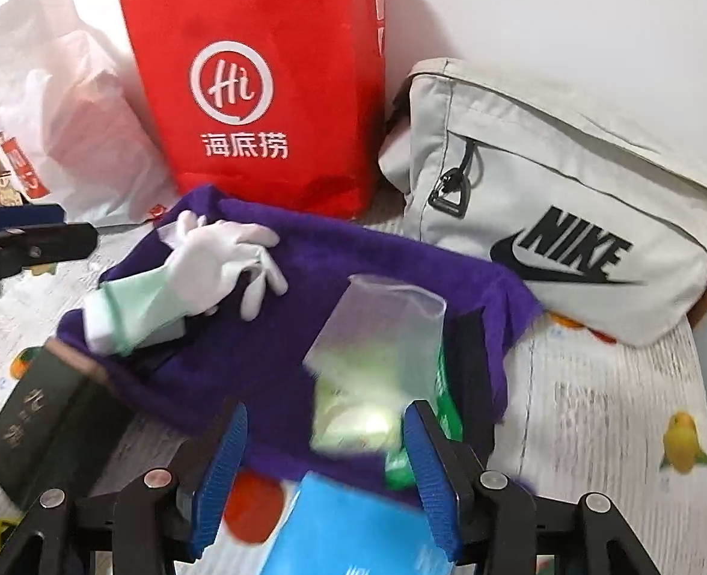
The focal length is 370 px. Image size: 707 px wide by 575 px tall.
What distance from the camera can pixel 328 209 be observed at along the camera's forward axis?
0.371 m

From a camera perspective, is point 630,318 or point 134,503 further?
point 630,318

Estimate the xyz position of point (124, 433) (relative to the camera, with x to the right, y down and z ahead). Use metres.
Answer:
(-0.174, 0.110, 0.228)

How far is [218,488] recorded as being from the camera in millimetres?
76

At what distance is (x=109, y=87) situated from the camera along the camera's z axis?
1.089 feet

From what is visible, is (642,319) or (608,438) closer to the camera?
(608,438)

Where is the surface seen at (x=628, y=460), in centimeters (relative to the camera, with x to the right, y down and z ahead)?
(22.4, 13.1, 21.1)

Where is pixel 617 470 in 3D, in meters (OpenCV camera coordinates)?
(0.210, 0.135, 0.208)

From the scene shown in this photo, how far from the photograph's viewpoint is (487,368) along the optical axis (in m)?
0.237

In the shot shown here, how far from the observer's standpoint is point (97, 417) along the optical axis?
197 mm

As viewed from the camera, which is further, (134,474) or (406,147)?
(406,147)

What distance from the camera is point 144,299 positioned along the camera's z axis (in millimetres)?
248

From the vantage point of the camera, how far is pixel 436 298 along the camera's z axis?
0.284 meters

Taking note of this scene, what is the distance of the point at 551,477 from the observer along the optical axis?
0.211m

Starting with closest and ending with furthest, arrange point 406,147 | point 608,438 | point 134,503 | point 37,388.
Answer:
1. point 134,503
2. point 37,388
3. point 608,438
4. point 406,147

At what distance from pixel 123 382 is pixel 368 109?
30.9 centimetres

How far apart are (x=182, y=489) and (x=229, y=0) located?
0.332 m

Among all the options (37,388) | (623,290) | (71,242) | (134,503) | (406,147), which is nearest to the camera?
(134,503)

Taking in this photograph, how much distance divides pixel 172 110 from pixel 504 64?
35.1 centimetres

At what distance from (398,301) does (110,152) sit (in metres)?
0.352

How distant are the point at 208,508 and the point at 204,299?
0.738 feet

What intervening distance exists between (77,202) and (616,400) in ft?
1.948

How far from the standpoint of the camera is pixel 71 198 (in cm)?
33.2
